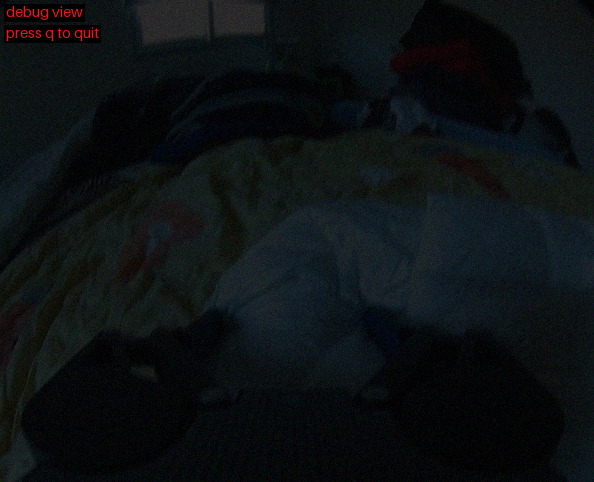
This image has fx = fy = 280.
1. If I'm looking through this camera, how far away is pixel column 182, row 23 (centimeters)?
124.5
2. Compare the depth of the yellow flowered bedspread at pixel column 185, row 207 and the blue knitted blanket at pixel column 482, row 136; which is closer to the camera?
yellow flowered bedspread
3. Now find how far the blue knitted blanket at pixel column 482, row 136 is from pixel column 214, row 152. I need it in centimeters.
57.3
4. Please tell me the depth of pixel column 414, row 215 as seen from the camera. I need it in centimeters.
15.2
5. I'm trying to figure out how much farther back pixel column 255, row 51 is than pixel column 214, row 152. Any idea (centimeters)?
138.5
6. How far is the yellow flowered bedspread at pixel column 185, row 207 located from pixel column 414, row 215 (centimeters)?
18.2
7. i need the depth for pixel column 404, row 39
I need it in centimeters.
122.2
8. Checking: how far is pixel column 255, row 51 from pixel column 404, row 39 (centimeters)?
106.8
